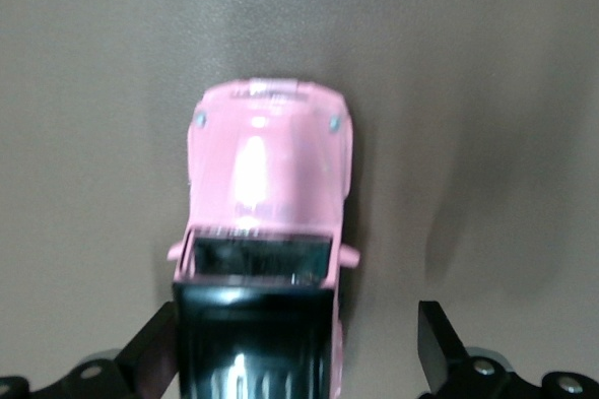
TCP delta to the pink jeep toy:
Left 11mm, then up 36mm, then back 37mm.
